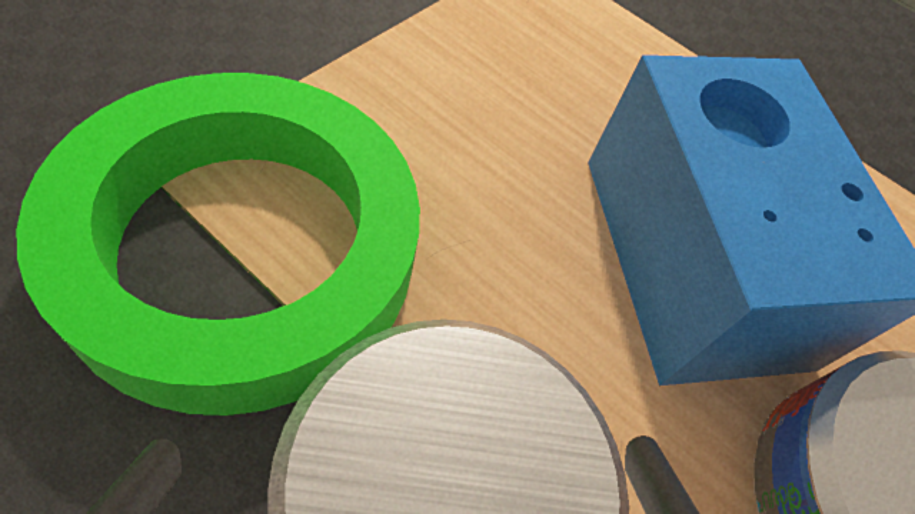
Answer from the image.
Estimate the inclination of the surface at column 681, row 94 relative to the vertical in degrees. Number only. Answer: 90
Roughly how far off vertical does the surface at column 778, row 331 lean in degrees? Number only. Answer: 0
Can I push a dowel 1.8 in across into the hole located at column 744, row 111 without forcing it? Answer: No
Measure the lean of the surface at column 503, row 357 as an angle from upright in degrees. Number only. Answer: 90
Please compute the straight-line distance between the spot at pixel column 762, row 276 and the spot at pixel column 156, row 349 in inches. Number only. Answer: 6.2
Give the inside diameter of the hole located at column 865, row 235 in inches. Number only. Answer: 0.2
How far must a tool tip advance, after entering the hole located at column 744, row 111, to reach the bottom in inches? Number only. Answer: 0.5
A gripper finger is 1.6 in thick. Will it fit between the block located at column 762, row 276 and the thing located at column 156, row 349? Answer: Yes
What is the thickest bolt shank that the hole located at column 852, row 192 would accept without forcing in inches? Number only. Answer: 0.3
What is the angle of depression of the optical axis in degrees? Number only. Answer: 57
